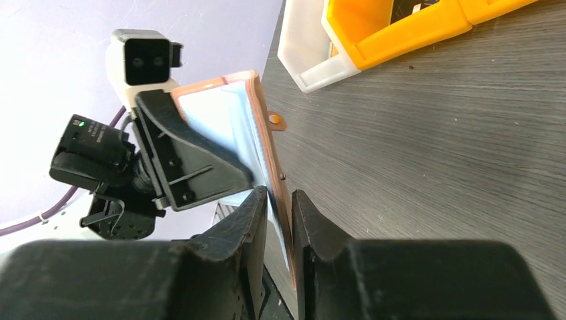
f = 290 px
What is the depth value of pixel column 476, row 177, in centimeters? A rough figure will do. 21 centimeters
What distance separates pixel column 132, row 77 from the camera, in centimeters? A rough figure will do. 25 centimeters
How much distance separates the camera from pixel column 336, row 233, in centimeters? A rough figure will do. 8 centimeters
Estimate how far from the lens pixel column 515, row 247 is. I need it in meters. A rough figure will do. 0.19 meters
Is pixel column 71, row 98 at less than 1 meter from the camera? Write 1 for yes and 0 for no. 1
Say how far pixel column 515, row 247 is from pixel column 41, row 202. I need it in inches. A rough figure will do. 33 inches
